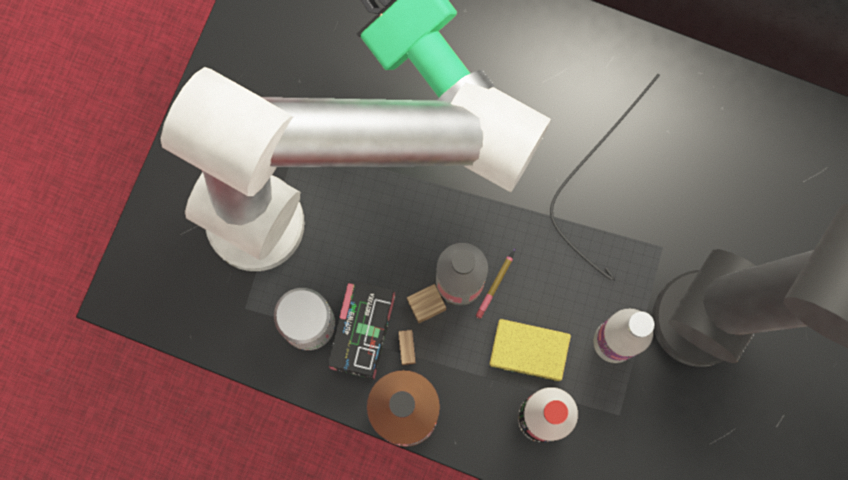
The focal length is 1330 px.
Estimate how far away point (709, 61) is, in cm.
192.5
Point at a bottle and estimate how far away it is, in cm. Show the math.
Position in the image: (403, 408)
Opposite edges: (403, 371), (403, 445)
Size in pixels = 445 − 371 = 74 px
Actual size ≈ 8.9 cm
Distance from the camera = focal length × actual size ÷ size in pixels = 1330 × 8.9 ÷ 74 = 160.0 cm
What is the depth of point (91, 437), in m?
2.65
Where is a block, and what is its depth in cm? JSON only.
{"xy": [426, 303], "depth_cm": 183.3}
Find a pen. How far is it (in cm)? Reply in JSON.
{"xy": [495, 285], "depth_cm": 186.0}
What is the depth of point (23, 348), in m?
2.68
